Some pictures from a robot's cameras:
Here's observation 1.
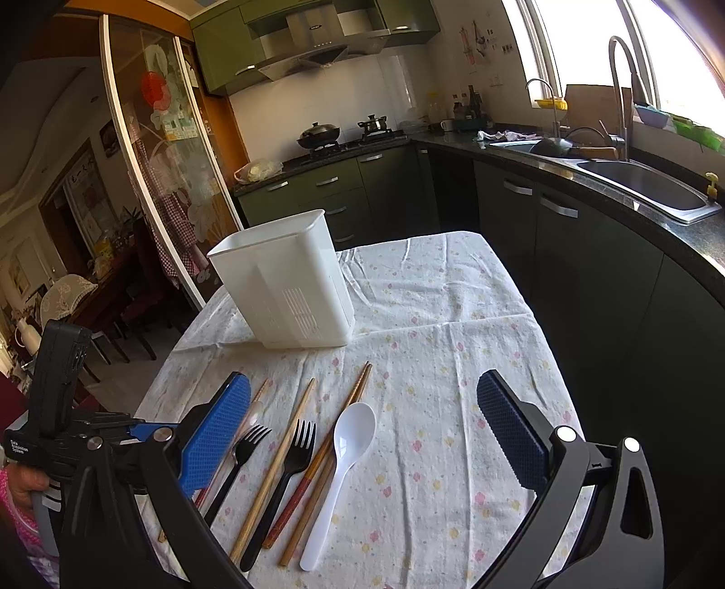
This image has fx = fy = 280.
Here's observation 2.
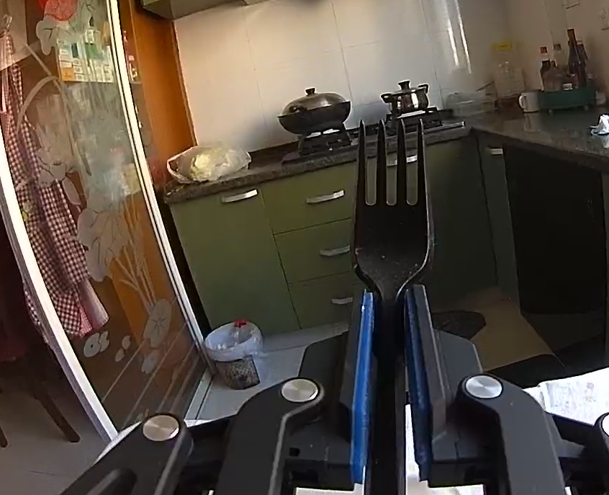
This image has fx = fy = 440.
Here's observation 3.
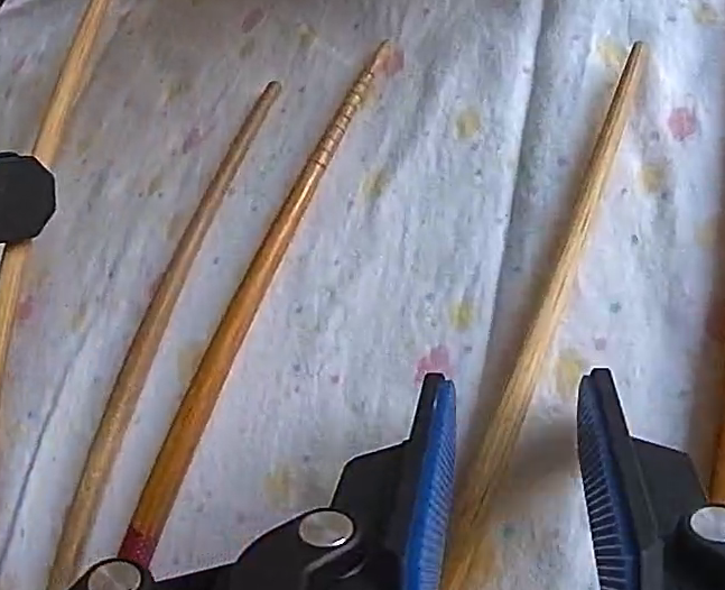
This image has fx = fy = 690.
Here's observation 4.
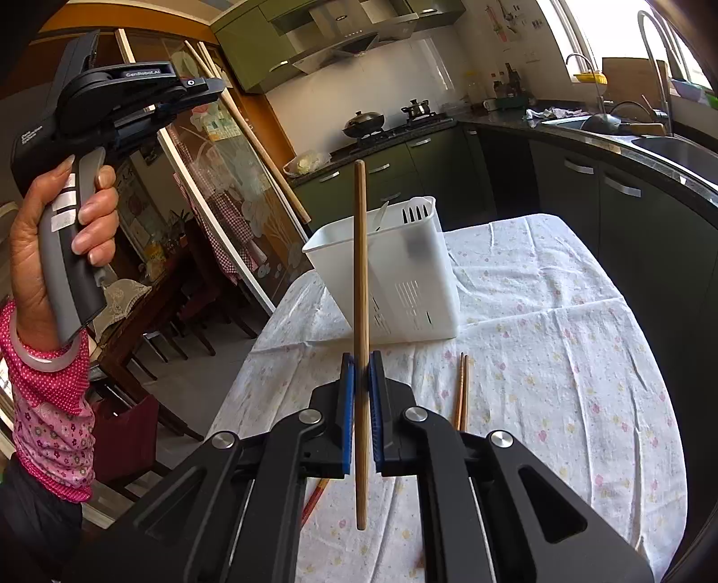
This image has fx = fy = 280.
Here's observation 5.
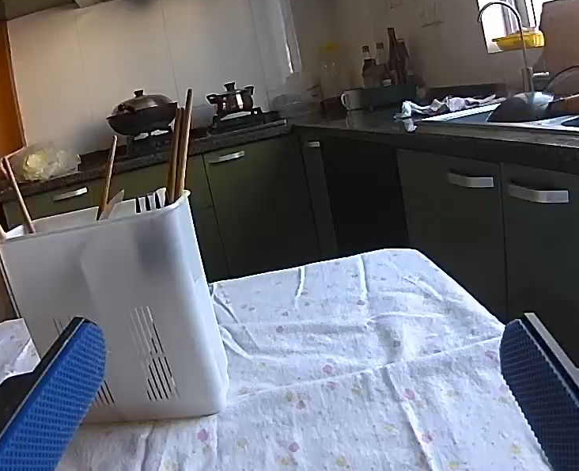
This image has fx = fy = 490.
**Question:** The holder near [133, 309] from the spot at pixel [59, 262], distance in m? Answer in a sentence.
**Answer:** It comes to 0.06 meters.

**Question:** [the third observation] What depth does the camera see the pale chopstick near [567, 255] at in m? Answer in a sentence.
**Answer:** It's about 0.14 meters away.

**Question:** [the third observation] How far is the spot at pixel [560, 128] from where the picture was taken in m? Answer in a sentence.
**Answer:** It's roughly 0.16 meters from the lens.

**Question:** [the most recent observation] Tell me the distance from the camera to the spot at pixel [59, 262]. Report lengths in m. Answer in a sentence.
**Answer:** The depth is 0.30 meters.

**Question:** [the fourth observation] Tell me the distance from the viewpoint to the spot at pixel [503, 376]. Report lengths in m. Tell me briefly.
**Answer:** 0.25 meters.

